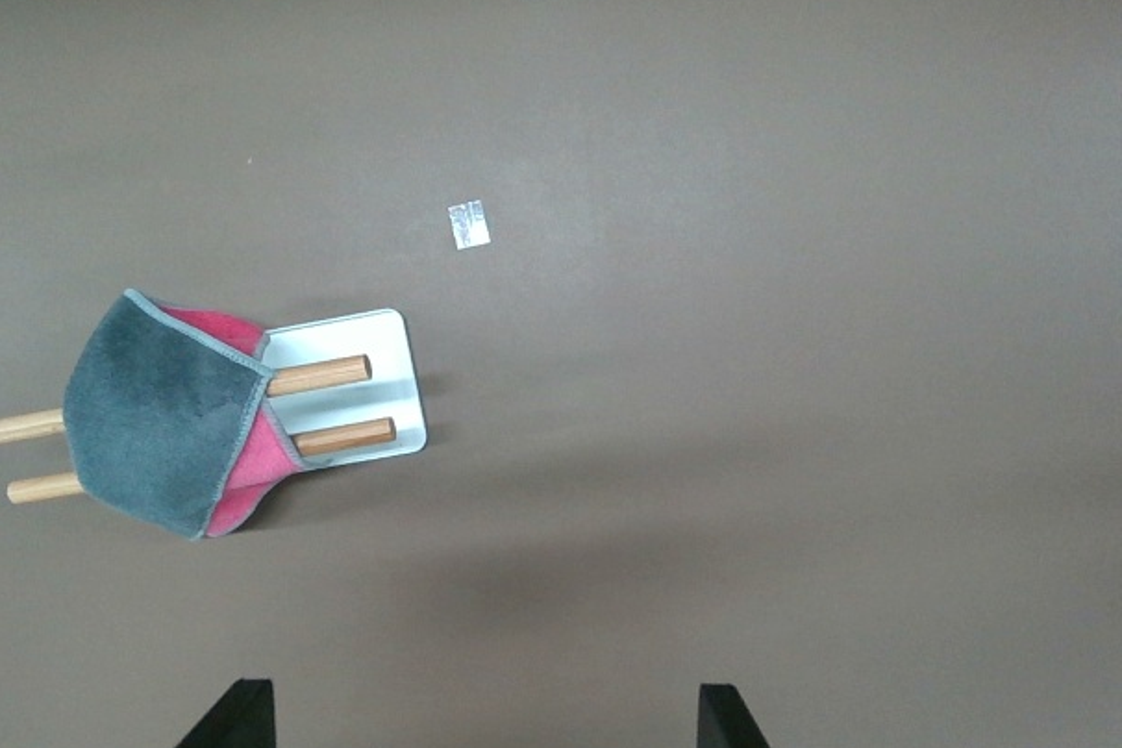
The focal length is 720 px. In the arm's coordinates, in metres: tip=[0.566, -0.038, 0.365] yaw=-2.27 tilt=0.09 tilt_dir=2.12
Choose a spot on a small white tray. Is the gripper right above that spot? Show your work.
Small white tray: at (374, 334)
Going straight down, the gripper lands at: (535, 423)
Gap right in the image ≈ -0.115 m
Gap up in the image ≈ 0.068 m
Image right, in the arm's axes = (cos(yaw), sin(yaw)) = (cos(-2.27), sin(-2.27)) = (-0.644, -0.765)
Image up, in the arm's axes = (-sin(yaw), cos(yaw)) = (0.765, -0.644)
Move = gap right * image right + gap up * image up = -0.115 * (-0.644, -0.765) + 0.068 * (0.765, -0.644) = (0.126, 0.044) m
New position = tip + move = (0.566, -0.038) + (0.126, 0.044) = (0.692, 0.006) m
Distance to move = sqrt(0.126^2 + 0.044^2) = 0.133 m
Lined up (within 0.02 m)? 0.133 >= 0.02, so no
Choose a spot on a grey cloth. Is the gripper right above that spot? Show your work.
Grey cloth: at (162, 398)
Going straight down, the gripper lands at: (535, 423)
Gap right in the image ≈ -0.206 m
Gap up in the image ≈ 0.040 m
Image right, in the arm's axes = (cos(yaw), sin(yaw)) = (cos(-2.27), sin(-2.27)) = (-0.644, -0.765)
Image up, in the arm's axes = (-sin(yaw), cos(yaw)) = (0.765, -0.644)
Move = gap right * image right + gap up * image up = -0.206 * (-0.644, -0.765) + 0.040 * (0.765, -0.644) = (0.163, 0.132) m
New position = tip + move = (0.566, -0.038) + (0.163, 0.132) = (0.729, 0.094) m
Distance to move = sqrt(0.163^2 + 0.132^2) = 0.210 m
Lined up (within 0.02 m)? 0.210 >= 0.02, so no
